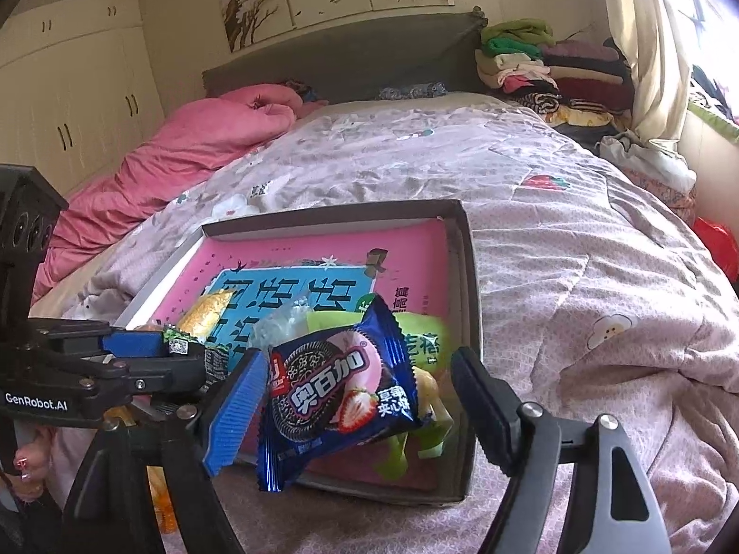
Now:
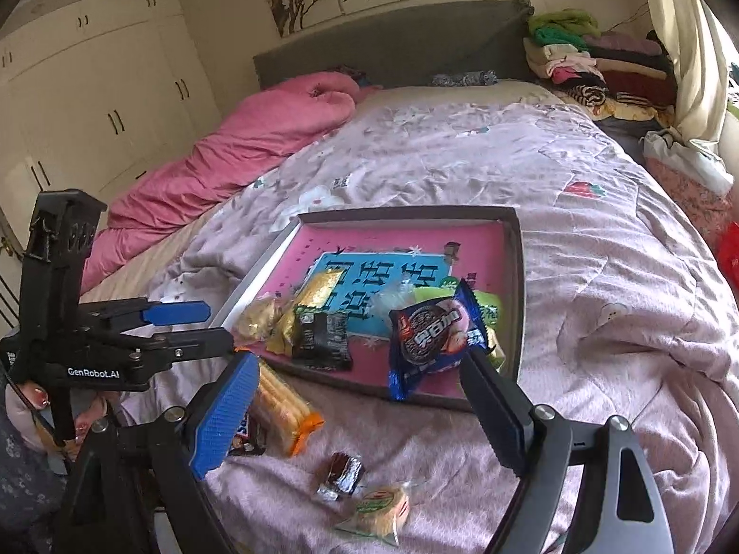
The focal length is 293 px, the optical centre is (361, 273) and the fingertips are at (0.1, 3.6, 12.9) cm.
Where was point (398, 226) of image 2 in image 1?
[313, 232]
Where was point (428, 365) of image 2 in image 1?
[311, 447]
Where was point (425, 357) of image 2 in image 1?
[306, 431]
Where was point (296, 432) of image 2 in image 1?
[158, 509]
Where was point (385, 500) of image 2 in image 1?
out of view
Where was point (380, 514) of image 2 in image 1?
out of view
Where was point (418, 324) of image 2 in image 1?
[299, 373]
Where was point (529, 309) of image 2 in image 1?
[489, 334]
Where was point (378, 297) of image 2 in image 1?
[271, 326]
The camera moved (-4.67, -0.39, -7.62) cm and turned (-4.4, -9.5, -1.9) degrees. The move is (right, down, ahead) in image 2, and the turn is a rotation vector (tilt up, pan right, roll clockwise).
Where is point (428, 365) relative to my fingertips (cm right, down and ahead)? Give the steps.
Match in image 1: (311, 447)
Lens distortion: too large to triangulate
Depth ≈ 17.3 cm
Right of the camera ≈ 4.2 cm
Down from the camera ≈ 5.8 cm
From the fingertips = (right, down, depth) - fingertips = (4.2, 5.8, 17.3) - (0.1, 3.6, 12.9) = (4.1, 2.2, 4.4) cm
Would closing now pinch that exact spot? no
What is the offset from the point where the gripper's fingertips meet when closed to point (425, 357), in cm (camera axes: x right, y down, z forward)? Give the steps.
Match in image 1: (306, 431)
Lens distortion: too large to triangulate
Depth ≈ 17.9 cm
Right of the camera ≈ 4.1 cm
Down from the camera ≈ 5.4 cm
From the fingertips = (right, down, depth) - fingertips = (4.1, 5.4, 17.9) - (0.1, 3.6, 12.9) = (4.0, 1.8, 5.0) cm
Would closing now pinch that exact spot? no
